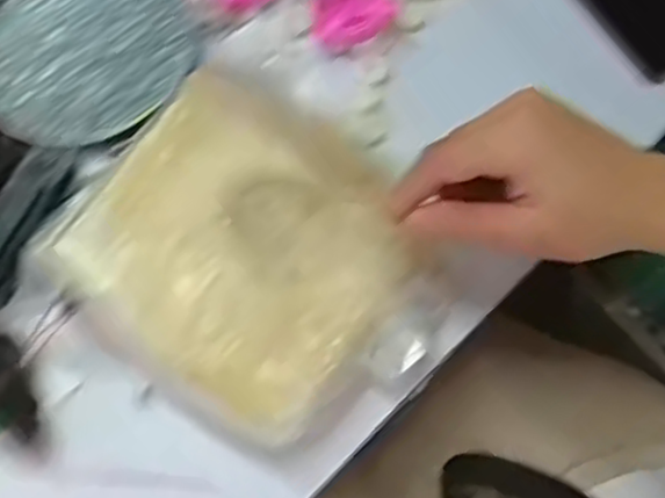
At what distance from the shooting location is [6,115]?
51.2 centimetres

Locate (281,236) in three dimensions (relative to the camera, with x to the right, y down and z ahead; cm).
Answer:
(-2.8, -0.7, 46.5)

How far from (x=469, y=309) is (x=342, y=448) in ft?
0.345

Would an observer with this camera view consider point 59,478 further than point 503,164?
Yes

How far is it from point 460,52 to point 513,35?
0.035 m

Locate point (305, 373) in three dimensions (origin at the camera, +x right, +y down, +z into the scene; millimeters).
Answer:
(-14, 65, 444)

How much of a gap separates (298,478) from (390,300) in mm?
110

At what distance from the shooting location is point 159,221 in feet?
1.523

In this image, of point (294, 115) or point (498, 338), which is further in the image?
point (498, 338)

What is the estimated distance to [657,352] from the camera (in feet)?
3.160

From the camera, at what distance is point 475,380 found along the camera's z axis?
54.9cm

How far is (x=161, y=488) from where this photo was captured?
465 mm

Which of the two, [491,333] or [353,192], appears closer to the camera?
[353,192]

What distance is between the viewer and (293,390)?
0.443m

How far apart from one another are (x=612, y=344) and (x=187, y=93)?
0.648m

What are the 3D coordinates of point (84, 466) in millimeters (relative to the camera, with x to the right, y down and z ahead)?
(-138, 120, 473)

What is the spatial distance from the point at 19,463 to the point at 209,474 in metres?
0.108

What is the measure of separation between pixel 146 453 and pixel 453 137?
0.792 ft

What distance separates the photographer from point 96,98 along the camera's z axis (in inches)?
20.23

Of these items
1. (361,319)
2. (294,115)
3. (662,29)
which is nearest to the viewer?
(361,319)

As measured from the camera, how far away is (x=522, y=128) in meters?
0.384

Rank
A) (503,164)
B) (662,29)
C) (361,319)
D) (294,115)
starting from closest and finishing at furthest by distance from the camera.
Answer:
1. (503,164)
2. (361,319)
3. (294,115)
4. (662,29)

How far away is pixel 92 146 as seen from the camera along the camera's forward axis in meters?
0.511
